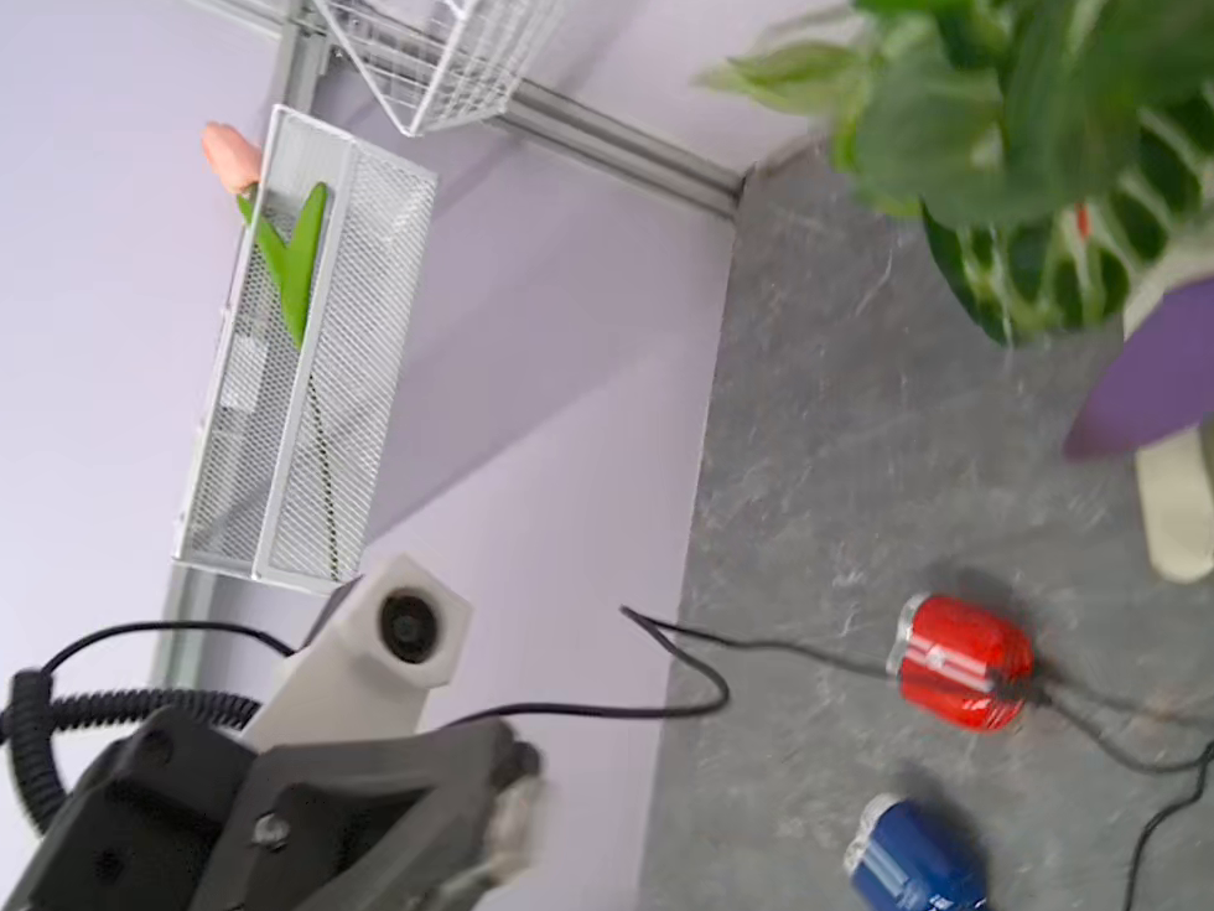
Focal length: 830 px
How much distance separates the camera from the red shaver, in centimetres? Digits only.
40.8
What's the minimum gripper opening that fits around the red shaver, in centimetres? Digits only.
6.6
